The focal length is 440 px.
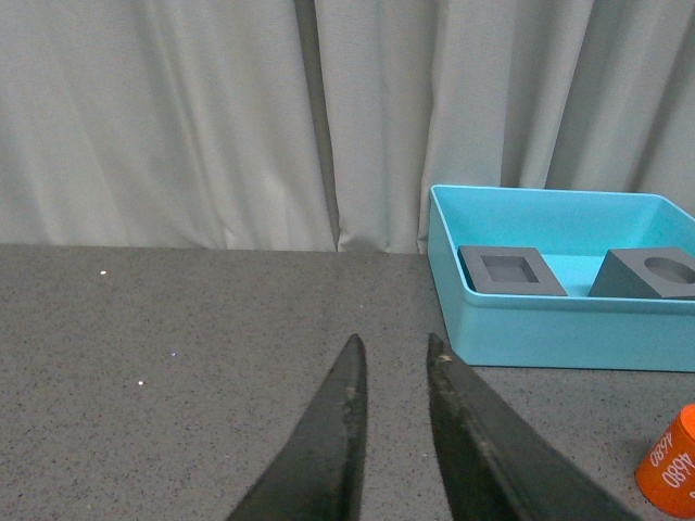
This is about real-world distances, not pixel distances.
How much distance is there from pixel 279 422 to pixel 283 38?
0.400 meters

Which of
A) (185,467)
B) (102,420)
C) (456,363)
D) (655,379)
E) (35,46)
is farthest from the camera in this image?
(35,46)

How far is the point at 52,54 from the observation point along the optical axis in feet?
1.607

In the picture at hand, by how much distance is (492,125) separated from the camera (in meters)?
0.535

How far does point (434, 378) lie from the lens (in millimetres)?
87

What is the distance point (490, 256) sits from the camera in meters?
0.479

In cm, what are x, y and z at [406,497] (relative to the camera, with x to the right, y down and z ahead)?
(4.7, 18.0, 33.7)

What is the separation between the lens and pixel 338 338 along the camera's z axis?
0.485m

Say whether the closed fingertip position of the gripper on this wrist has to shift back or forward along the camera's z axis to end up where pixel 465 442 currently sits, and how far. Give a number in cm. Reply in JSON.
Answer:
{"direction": "back", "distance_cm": 2.8}

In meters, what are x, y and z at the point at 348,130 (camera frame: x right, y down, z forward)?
(0.001, -0.163, 0.516)

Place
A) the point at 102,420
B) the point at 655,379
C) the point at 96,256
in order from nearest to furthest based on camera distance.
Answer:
1. the point at 102,420
2. the point at 655,379
3. the point at 96,256

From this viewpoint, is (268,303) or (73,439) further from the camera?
(268,303)

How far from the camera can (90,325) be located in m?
0.490

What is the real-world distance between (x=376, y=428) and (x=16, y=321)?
0.425 metres

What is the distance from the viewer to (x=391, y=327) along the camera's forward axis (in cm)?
50.3

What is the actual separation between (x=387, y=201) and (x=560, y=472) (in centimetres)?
54.9

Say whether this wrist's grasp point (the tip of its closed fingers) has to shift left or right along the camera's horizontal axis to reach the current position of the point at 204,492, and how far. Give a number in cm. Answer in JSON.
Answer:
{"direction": "left", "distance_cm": 12.2}

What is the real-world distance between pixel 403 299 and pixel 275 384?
0.200 meters

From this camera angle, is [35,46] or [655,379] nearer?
[655,379]

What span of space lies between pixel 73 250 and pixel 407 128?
49.8 centimetres

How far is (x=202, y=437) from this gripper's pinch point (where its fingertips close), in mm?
334

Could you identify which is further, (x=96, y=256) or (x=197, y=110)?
(x=96, y=256)

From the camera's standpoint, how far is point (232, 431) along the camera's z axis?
1.255ft

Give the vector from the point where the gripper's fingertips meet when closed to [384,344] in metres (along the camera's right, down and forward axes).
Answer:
(0.032, 0.067, 0.377)

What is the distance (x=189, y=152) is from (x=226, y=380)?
0.306 m

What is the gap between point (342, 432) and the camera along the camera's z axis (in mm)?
68

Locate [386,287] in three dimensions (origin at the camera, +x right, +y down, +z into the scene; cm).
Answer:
(5.1, 2.6, 56.7)
